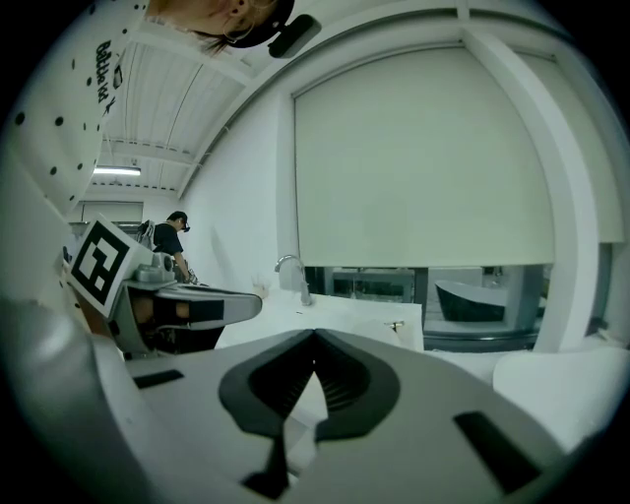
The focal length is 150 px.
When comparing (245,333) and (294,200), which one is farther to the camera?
(294,200)

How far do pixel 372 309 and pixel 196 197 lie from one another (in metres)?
2.926

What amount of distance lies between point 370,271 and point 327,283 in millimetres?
423

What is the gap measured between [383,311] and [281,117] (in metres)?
1.448

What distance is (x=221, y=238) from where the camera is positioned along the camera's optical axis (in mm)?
1366

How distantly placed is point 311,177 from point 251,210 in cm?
50.5

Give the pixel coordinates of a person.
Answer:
(173, 239)

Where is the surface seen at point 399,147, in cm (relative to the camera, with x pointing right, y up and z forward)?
(43.3, 57.0, 62.9)

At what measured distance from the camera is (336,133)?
81.9 cm

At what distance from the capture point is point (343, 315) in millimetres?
586

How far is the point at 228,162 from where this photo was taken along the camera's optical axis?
1.292 m

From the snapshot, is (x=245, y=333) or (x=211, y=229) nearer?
(x=245, y=333)

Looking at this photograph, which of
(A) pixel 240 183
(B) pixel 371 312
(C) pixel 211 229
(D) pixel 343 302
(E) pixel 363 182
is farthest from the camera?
(C) pixel 211 229

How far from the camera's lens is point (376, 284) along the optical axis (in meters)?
1.310

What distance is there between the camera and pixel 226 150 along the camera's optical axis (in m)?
1.346

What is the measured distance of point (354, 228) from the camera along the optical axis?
80.5cm

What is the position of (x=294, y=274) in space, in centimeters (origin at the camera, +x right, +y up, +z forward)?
(-15.8, -13.8, 103.2)

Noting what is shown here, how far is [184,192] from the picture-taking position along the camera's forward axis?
2.729 metres
